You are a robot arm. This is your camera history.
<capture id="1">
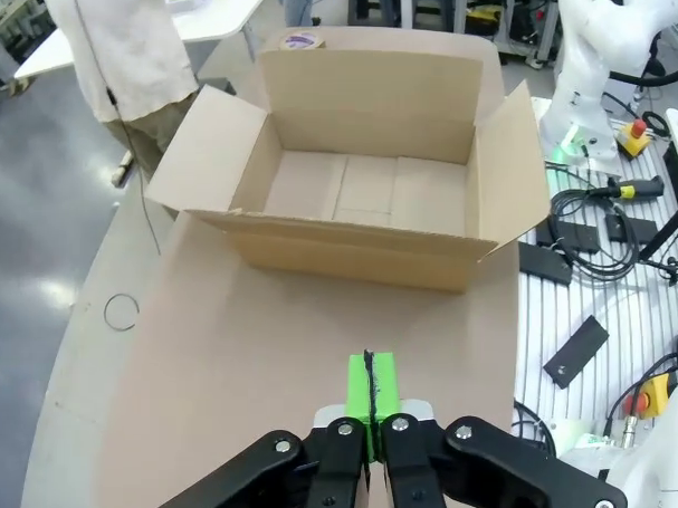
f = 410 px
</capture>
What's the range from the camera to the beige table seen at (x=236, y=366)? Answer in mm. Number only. 569
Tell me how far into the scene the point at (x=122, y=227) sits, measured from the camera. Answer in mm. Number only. 1878
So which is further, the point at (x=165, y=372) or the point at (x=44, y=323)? point at (x=44, y=323)
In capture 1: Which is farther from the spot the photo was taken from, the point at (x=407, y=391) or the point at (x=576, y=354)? point at (x=576, y=354)
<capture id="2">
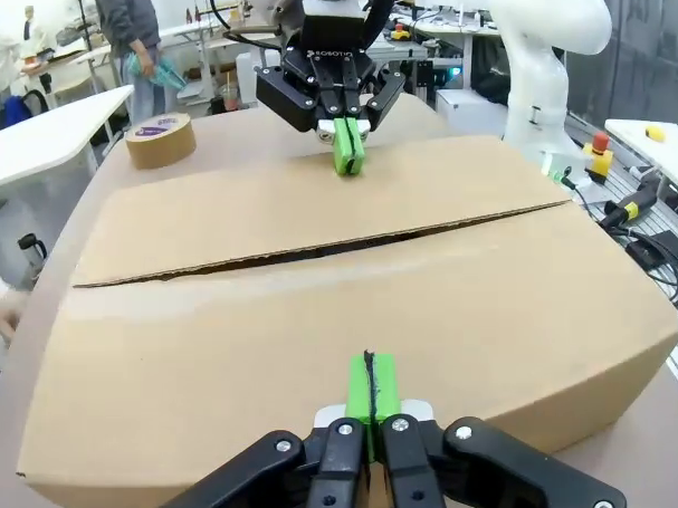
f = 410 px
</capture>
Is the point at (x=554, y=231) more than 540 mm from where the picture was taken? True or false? False.
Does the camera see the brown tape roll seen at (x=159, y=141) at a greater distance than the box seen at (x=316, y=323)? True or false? True.
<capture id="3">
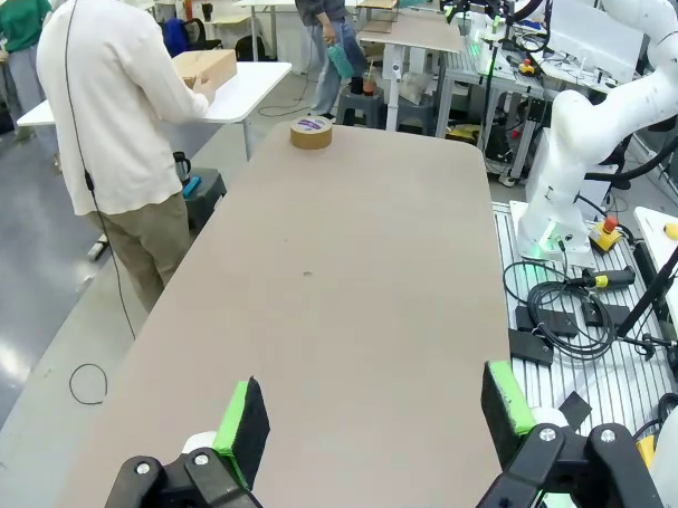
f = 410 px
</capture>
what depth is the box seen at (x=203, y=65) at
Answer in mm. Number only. 1303
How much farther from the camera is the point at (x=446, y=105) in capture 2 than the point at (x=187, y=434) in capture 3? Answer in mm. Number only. 1402
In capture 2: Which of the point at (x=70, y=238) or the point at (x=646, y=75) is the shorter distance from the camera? point at (x=70, y=238)
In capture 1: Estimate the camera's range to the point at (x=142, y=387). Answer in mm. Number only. 564
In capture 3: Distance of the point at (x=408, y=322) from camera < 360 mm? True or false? False.
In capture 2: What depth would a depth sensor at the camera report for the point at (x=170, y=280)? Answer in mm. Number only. 215
